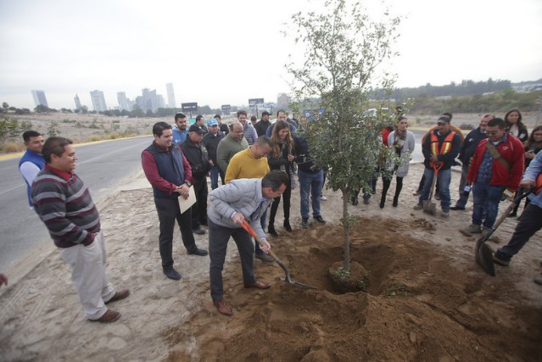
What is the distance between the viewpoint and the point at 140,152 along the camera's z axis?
1736 centimetres

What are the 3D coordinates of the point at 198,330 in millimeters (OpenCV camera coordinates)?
(-827, 1692, 2887)

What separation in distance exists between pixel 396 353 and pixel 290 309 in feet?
4.15

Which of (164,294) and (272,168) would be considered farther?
(272,168)

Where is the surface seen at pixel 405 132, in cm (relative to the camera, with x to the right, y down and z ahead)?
(302, -109, 574)

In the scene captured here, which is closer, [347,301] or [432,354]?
[432,354]

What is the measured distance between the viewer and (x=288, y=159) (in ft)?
16.1

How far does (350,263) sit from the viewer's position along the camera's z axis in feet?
13.7

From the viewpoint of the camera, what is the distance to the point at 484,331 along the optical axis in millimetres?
2709

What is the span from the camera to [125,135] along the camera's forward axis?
3362 cm

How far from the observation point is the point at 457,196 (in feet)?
22.1

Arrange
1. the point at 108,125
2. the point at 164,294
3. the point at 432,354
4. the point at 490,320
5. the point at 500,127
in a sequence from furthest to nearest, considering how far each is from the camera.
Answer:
the point at 108,125, the point at 500,127, the point at 164,294, the point at 490,320, the point at 432,354

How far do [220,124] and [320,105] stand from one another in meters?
9.51

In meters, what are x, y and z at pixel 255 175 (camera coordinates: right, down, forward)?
(-0.23, -0.08, 3.76)

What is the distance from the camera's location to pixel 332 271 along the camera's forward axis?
3.91 m

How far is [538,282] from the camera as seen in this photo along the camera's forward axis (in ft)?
11.3

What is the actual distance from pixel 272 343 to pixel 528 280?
370 centimetres

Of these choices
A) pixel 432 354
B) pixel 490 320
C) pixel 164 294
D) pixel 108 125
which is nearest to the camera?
pixel 432 354

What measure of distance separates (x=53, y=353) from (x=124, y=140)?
30.1 metres

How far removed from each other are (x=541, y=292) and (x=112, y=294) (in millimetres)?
5630

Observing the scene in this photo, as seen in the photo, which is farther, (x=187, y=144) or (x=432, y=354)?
(x=187, y=144)

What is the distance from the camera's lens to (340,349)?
2365 mm

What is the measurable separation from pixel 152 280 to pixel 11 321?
1569 millimetres
